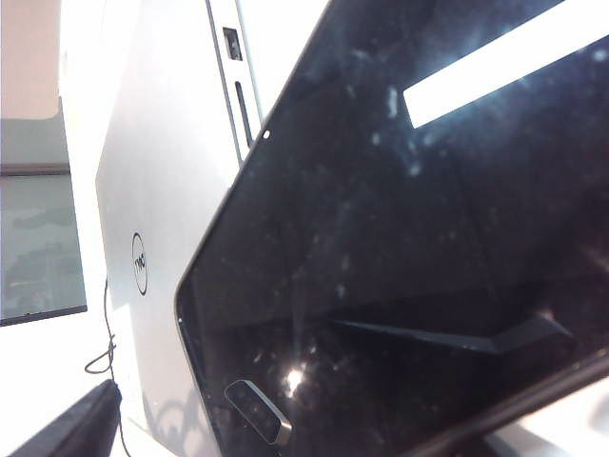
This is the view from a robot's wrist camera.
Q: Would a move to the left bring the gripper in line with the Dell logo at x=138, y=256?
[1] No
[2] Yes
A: [2] Yes
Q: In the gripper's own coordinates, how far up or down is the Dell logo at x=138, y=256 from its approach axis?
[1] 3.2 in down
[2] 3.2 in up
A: [1] 3.2 in down
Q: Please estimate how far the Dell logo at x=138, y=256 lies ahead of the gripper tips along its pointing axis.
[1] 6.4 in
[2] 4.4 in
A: [1] 6.4 in
